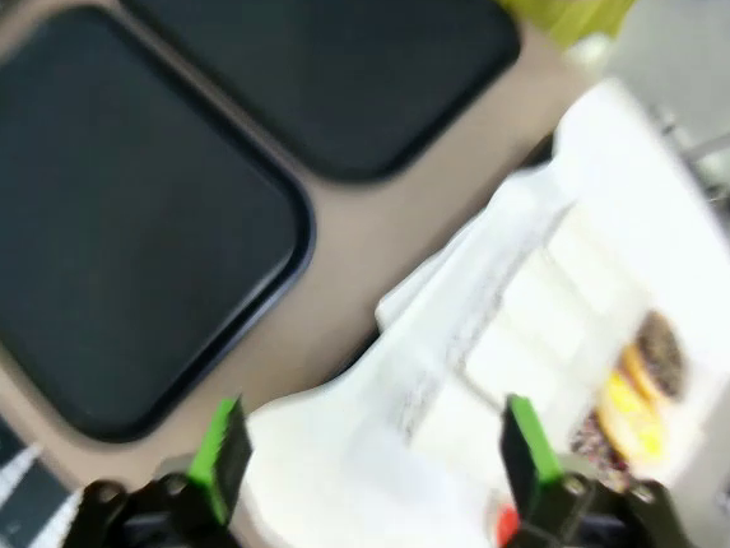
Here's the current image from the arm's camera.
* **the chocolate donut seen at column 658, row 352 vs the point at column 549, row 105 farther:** The point at column 549, row 105
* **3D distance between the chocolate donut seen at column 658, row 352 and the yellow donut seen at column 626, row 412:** 0.066 metres
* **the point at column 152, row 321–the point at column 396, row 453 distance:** 0.205 metres
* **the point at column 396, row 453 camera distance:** 0.324 metres
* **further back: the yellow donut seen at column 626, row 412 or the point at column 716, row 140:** The point at column 716, row 140
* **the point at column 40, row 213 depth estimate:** 0.302 metres
